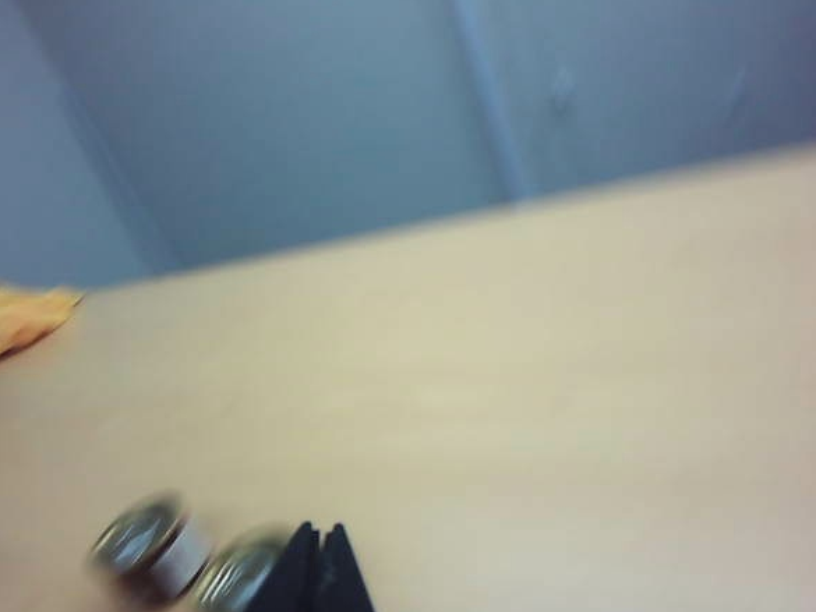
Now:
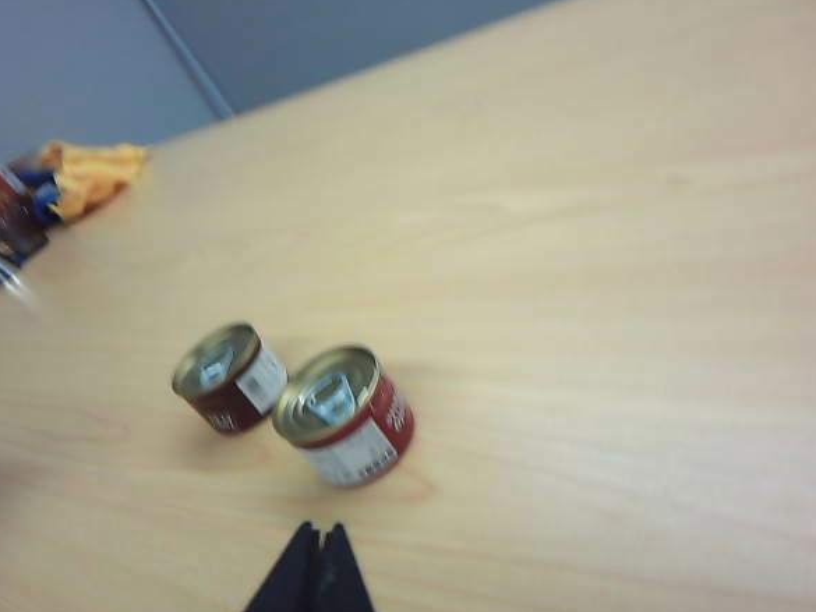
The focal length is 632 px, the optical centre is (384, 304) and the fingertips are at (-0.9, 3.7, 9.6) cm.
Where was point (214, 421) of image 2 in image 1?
[128, 598]
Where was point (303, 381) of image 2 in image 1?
[229, 561]
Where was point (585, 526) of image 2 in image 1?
out of view
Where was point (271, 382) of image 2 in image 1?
[192, 559]
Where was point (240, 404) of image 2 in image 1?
[159, 582]
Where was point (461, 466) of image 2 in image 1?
out of view
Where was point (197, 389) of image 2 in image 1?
[116, 565]
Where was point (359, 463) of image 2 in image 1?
out of view
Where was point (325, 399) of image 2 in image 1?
[250, 582]
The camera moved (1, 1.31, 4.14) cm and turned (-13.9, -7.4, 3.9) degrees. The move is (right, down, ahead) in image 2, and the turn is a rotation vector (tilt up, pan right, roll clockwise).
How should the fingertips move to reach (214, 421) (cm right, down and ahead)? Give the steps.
Same point in image 1: (128, 598)
Lens distortion: small
Corrected for the turn = (128, 598) rotated by (13.9, 7.4, -3.9) degrees = (248, 432)
Disparity in x = 248 - 214 = 34 px
Pixels from centre = 248 - 384 = -136 px
Depth = (focal length * move right - pixels from centre * move ahead) / disparity = (632 * 1 - (-136) * 4.14) / 34 = (632 - (-563.04)) / 34 = 1195.04 / 34 = 35.1 cm
Right of the camera = (x - centre x) * depth / focal length = (214 - 384) * 35.1 / 632 = -9.4 cm
Down from the camera = (y - centre y) * depth / focal length = (421 - 304) * 35.1 / 632 = 6.5 cm
From the fingertips = (right, down, depth) - fingertips = (-9.4, 6.5, 35.1) - (-0.9, 3.7, 9.6) = (-8.5, 2.8, 25.5) cm
Is that point where the fingertips would close? no
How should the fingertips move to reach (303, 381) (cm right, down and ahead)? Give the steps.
Same point in image 1: (229, 561)
Lens distortion: small
Corrected for the turn = (229, 561) rotated by (13.9, 7.4, -3.9) degrees = (332, 398)
Disparity in x = 332 - 303 = 29 px
Pixels from centre = 332 - 384 = -52 px
Depth = (focal length * move right - pixels from centre * move ahead) / disparity = (632 * 1 - (-52) * 4.14) / 29 = (632 - (-215.28)) / 29 = 847.28 / 29 = 29.2 cm
Right of the camera = (x - centre x) * depth / focal length = (303 - 384) * 29.2 / 632 = -3.7 cm
Down from the camera = (y - centre y) * depth / focal length = (381 - 304) * 29.2 / 632 = 3.6 cm
From the fingertips = (right, down, depth) - fingertips = (-3.7, 3.6, 29.2) - (-0.9, 3.7, 9.6) = (-2.8, -0.1, 19.6) cm
Is that point where the fingertips would close? no
